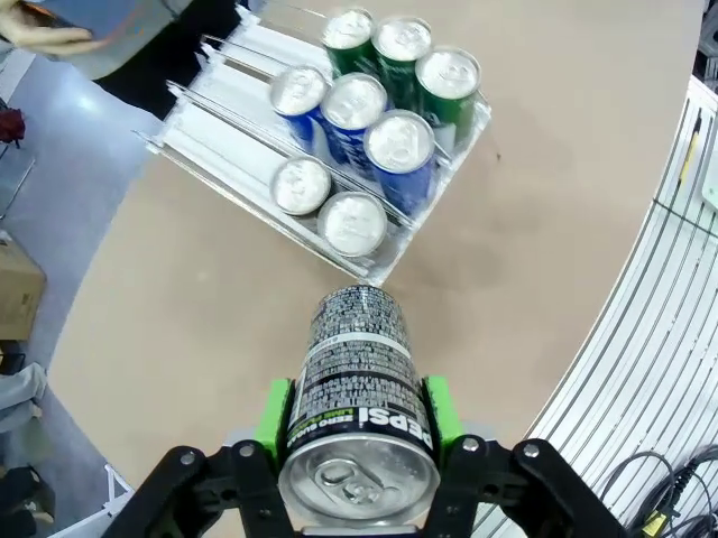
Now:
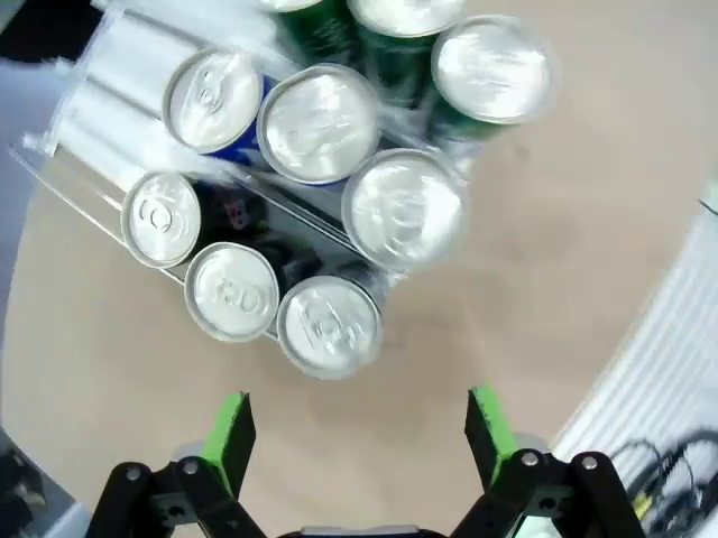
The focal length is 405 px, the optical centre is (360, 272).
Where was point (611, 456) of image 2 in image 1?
[620, 466]
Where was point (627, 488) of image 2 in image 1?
[640, 504]
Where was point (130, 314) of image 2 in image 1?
[202, 272]
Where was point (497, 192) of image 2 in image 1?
[483, 186]
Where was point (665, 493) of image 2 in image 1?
[680, 513]
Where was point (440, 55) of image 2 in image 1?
[420, 68]
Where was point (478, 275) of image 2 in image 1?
[471, 246]
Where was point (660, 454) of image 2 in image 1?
[672, 469]
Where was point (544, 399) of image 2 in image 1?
[533, 358]
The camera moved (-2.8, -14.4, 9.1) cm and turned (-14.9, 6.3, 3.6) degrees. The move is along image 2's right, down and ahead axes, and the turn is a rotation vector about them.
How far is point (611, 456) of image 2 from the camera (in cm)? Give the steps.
Same point in image 1: (620, 466)
Lens distortion: too large to triangulate
Estimated depth ≈ 48.1 cm
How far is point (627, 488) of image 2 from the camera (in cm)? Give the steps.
Same point in image 1: (640, 504)
Lens distortion: too large to triangulate
Estimated depth ≈ 49.1 cm
